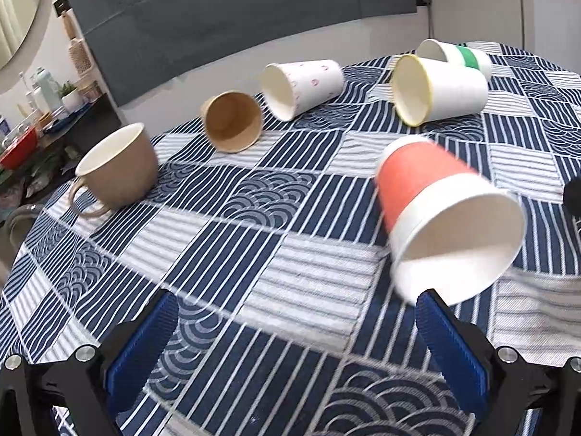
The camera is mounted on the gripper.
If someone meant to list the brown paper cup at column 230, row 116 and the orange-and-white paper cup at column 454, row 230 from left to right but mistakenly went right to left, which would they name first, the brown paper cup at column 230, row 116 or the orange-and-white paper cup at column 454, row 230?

The orange-and-white paper cup.

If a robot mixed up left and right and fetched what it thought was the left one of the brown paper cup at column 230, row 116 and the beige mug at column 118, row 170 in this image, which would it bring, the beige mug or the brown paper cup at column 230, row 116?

The brown paper cup.

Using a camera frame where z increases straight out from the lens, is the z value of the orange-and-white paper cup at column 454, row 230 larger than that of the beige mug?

No.

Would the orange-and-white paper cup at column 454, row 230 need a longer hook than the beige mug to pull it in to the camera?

No.

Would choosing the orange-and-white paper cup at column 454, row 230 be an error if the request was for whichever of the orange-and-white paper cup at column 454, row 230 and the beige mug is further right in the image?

No.

